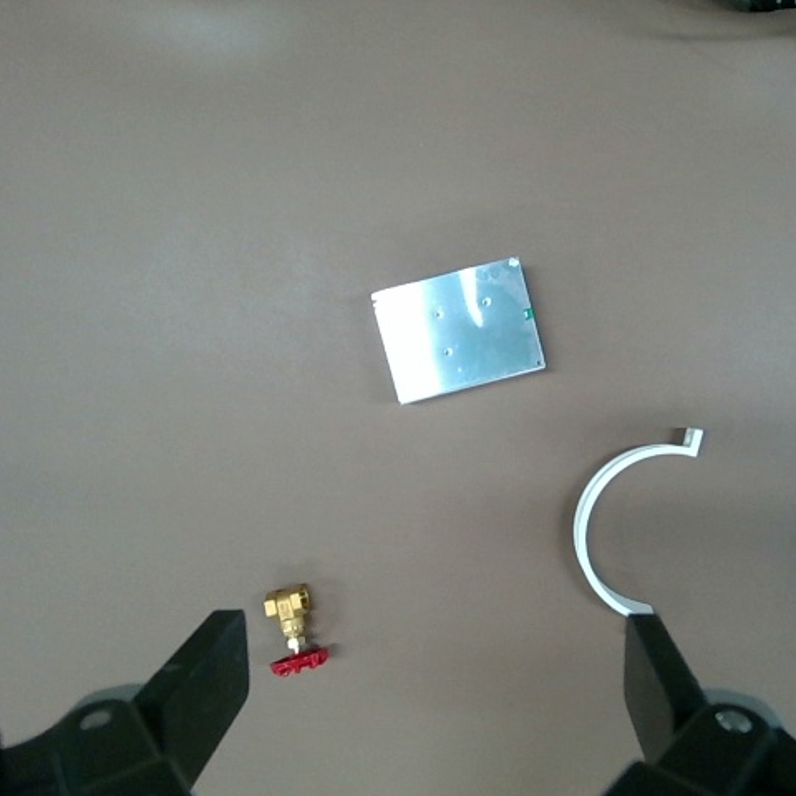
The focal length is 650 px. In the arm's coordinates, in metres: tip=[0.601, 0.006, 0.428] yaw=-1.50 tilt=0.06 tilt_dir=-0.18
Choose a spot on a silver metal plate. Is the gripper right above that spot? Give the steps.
Silver metal plate: at (458, 330)
Spot straight below the gripper: (459, 457)
Gap right in the picture ~ 0.002 m
Gap up in the picture ~ 0.113 m
Picture right, in the arm's axes = (cos(yaw), sin(yaw)) = (cos(-1.50), sin(-1.50)) = (0.071, -0.997)
Picture up, in the arm's axes = (-sin(yaw), cos(yaw)) = (0.997, 0.071)
Move = gap right * picture right + gap up * picture up = 0.002 * (0.071, -0.997) + 0.113 * (0.997, 0.071) = (0.113, 0.006) m
Target = tip + move = (0.601, 0.006) + (0.113, 0.006) = (0.714, 0.012) m
Length of the move = sqrt(0.113**2 + 0.006**2) = 0.113 m
Lined up (within 0.02 m)? 0.113 >= 0.02, so no
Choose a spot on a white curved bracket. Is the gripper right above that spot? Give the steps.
White curved bracket: at (597, 481)
Spot straight below the gripper: (459, 457)
Gap right in the picture ~ 0.125 m
Gap up in the picture ~ -0.023 m
Picture right, in the arm's axes = (cos(yaw), sin(yaw)) = (cos(-1.50), sin(-1.50)) = (0.071, -0.997)
Picture up, in the arm's axes = (-sin(yaw), cos(yaw)) = (0.997, 0.071)
Move = gap right * picture right + gap up * picture up = 0.125 * (0.071, -0.997) + (-0.023) * (0.997, 0.071) = (-0.014, -0.126) m
Target = tip + move = (0.601, 0.006) + (-0.014, -0.126) = (0.587, -0.120) m
Length of the move = sqrt((-0.014)**2 + (-0.126)**2) = 0.127 m
Lined up (within 0.02 m)? 0.127 >= 0.02, so no
